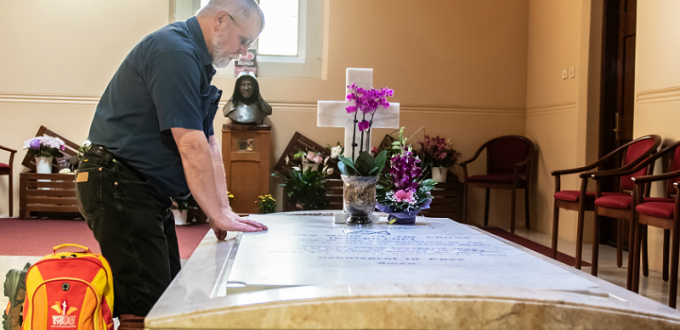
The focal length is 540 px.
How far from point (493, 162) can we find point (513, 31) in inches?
59.8

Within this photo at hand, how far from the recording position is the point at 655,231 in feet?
12.5

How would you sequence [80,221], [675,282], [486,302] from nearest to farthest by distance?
[486,302]
[675,282]
[80,221]

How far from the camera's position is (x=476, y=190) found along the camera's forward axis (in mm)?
6062

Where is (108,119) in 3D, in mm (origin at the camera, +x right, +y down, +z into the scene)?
(-676, -133, 1562)

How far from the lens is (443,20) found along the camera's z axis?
5.95 meters

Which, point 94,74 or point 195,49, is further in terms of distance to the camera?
point 94,74

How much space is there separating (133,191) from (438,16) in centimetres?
502

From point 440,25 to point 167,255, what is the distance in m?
4.99

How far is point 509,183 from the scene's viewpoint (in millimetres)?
5176

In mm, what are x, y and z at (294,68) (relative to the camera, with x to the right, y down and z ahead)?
(-507, -1074, 5961)

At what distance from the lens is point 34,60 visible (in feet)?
18.7

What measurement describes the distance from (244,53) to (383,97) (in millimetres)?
681

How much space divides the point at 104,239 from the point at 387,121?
4.48 feet

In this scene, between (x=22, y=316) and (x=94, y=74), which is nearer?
(x=22, y=316)

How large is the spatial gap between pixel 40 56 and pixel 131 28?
3.26 ft

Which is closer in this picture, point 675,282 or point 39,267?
point 39,267

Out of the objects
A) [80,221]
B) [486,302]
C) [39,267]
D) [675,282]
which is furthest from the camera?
[80,221]

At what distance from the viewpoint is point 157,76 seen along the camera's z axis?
1.46 metres

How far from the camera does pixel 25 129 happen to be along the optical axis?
5715mm

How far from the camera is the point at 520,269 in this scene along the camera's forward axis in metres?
1.32

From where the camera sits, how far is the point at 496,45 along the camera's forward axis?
236 inches

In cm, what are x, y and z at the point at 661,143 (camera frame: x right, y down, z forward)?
(227, -15, 378)
